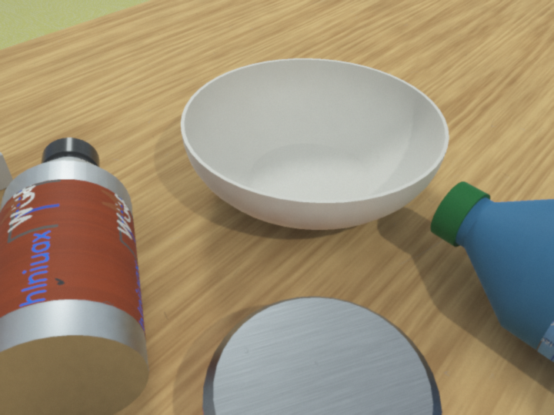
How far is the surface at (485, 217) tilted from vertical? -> 45 deg
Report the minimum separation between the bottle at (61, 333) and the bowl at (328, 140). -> 0.036 meters
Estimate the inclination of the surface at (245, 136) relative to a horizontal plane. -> 35 deg
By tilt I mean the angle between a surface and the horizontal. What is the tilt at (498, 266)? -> 76 deg
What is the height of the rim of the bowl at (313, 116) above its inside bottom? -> 0.044 meters
